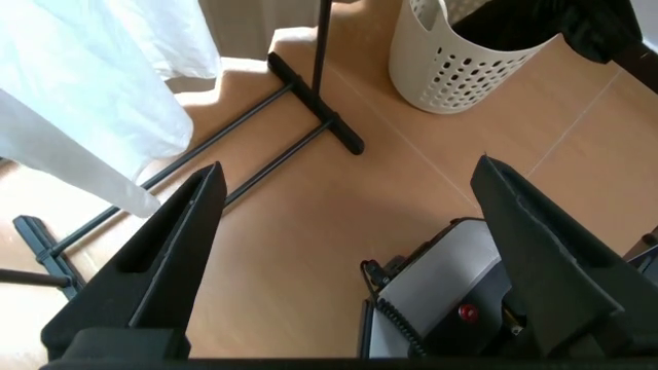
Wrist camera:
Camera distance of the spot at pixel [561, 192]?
0.968 m

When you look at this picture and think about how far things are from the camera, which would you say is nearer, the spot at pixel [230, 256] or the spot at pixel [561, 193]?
the spot at pixel [230, 256]

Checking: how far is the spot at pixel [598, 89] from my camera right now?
1.117 m

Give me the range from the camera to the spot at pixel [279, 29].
1.001 m

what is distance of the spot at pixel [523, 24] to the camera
0.780 m

